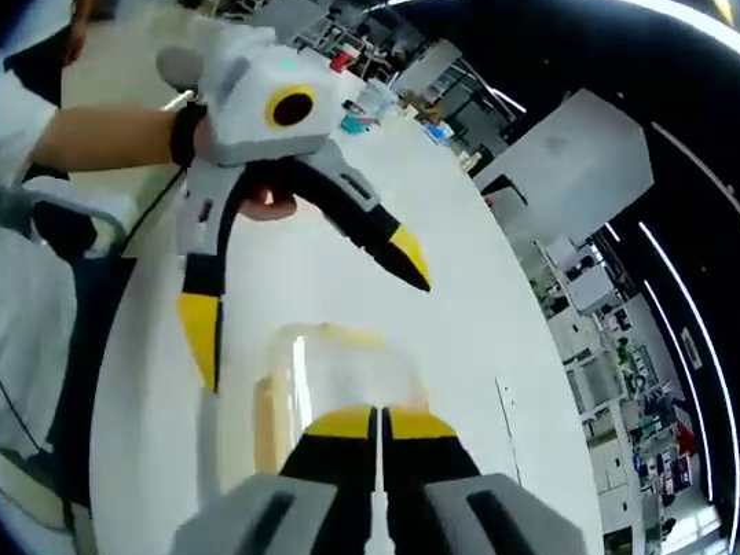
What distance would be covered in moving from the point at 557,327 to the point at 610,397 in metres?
0.788

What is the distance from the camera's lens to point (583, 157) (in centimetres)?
231.5

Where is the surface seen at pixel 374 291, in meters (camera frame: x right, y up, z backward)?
(0.007, -0.020, -0.402)

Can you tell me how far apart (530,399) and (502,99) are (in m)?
5.228

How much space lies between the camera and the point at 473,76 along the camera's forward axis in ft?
14.516

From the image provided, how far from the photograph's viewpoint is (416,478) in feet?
0.201

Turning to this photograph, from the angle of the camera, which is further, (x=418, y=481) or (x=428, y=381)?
(x=428, y=381)

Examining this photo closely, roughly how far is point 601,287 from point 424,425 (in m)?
2.703

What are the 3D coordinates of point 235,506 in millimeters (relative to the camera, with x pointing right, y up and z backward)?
(-30, -50, -43)

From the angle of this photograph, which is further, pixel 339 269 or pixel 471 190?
pixel 471 190

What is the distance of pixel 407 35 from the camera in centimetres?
421.0

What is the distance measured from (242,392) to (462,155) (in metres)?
1.755

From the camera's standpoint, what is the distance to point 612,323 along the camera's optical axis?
4563mm

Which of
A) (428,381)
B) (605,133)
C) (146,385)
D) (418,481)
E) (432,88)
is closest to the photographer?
(418,481)

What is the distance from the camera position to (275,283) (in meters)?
0.300

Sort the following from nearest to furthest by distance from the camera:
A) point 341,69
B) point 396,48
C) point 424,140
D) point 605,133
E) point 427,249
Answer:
point 427,249
point 341,69
point 424,140
point 605,133
point 396,48

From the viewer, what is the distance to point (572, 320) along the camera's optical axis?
1996mm

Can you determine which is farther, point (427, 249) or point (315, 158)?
point (427, 249)

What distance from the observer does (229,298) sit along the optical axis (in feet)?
0.827

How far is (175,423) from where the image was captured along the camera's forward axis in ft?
0.521

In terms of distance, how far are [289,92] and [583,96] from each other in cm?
415.9

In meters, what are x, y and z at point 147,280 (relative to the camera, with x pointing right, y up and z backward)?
(-0.196, -0.002, -0.200)

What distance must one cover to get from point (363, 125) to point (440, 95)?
5728 millimetres
